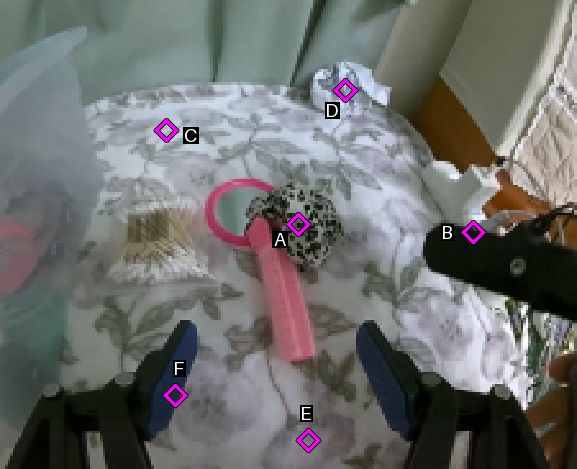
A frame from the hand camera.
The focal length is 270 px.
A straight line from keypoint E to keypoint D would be 35.9 centimeters long.
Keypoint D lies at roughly 30.2 centimeters from the camera.
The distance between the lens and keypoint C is 28.7 centimeters.
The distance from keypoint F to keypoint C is 29.8 centimeters.
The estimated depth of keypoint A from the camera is 17.2 centimeters.
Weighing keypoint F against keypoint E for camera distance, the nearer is keypoint F.
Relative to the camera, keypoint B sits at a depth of 7.8 centimeters.
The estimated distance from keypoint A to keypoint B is 11.0 centimeters.
